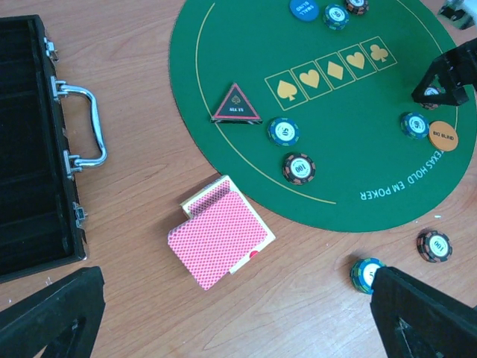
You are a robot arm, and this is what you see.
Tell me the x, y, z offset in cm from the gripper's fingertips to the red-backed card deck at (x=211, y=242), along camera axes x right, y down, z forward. (-2.6, 3.0, 20.9)
